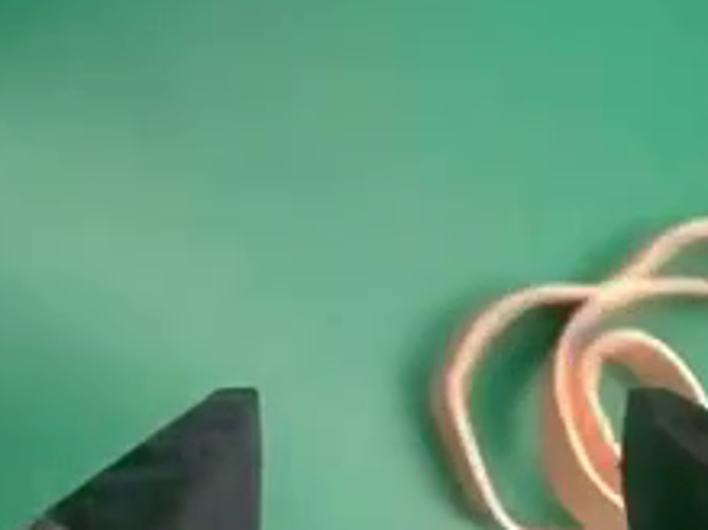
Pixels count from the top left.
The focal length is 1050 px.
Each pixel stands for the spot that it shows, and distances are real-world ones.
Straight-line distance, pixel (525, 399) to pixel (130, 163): 10.4cm.
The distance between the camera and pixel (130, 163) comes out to 22.2cm.
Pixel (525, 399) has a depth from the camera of 24.4cm.
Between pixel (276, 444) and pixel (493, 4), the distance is 11.6cm.
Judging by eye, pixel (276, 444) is 22.5cm from the camera.
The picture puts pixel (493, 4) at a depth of 25.2cm.
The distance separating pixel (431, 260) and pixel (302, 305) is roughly 3.2cm.
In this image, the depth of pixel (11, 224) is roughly 21.4cm.
